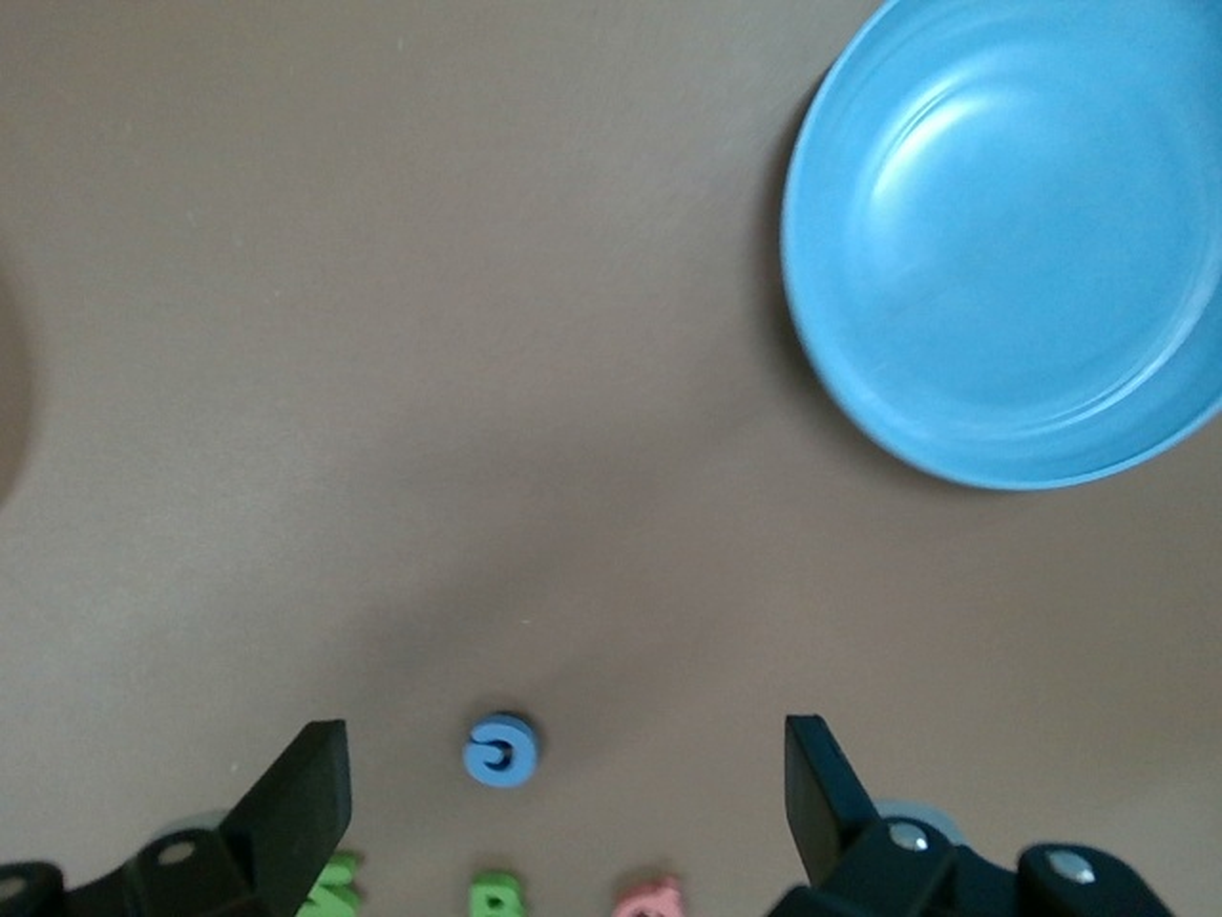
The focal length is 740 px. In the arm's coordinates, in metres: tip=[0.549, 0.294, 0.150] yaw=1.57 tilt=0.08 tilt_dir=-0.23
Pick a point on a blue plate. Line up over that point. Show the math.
Blue plate: at (1003, 214)
Spot straight below the gripper: (592, 533)
Error right in the picture ≈ 0.162 m
Error up in the picture ≈ 0.128 m
Picture right, in the arm's axes = (cos(yaw), sin(yaw)) = (cos(1.57), sin(1.57)) = (0.001, 1.000)
Picture up, in the arm's axes = (-sin(yaw), cos(yaw)) = (-1.000, 0.001)
Move = error right * picture right + error up * picture up = 0.162 * (0.001, 1.000) + 0.128 * (-1.000, 0.001) = (-0.128, 0.162) m
Goal = tip + move = (0.549, 0.294) + (-0.128, 0.162) = (0.421, 0.456) m
Length of the move = sqrt((-0.128)^2 + 0.162^2) = 0.206 m
Lined up before the move (within 0.02 m)? 0.206 >= 0.02, so no
